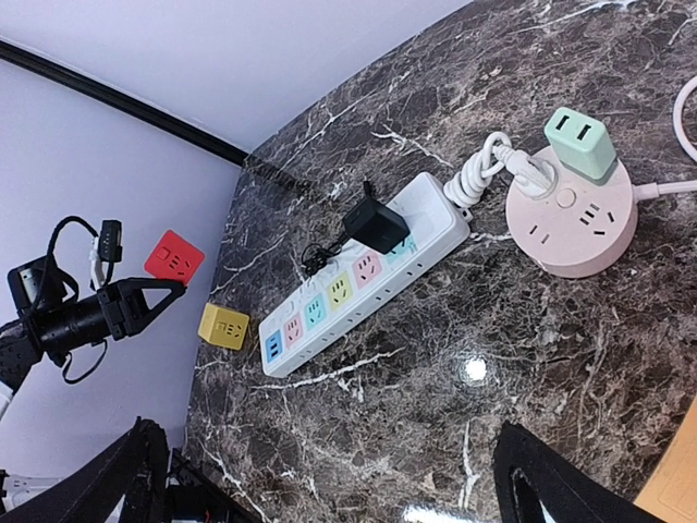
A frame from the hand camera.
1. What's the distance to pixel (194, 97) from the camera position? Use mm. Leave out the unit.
728
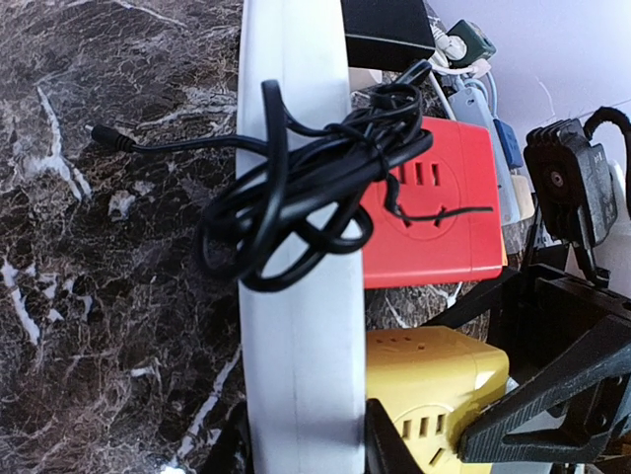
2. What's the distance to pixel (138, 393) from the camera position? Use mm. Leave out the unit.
137
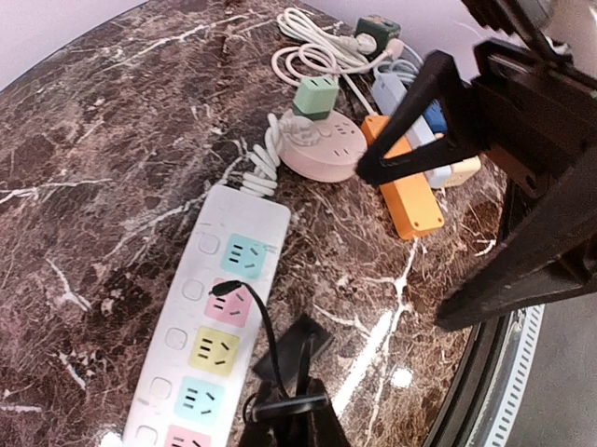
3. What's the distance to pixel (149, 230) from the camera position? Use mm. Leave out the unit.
287
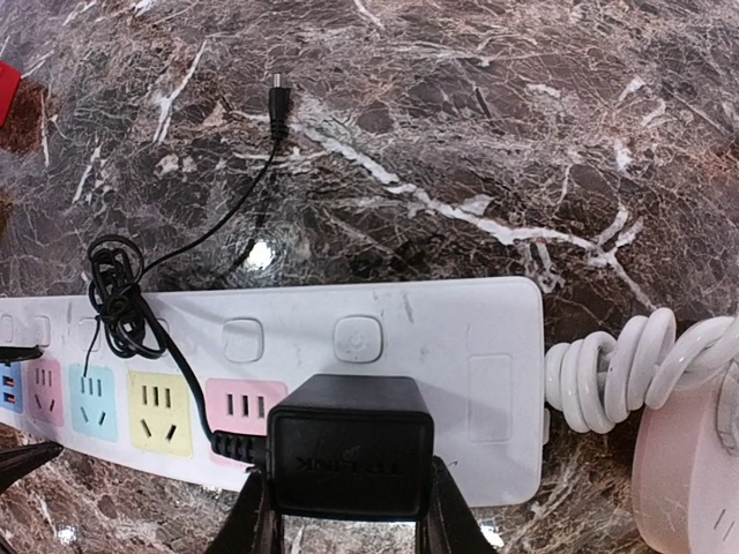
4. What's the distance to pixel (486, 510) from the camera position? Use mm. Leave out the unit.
139
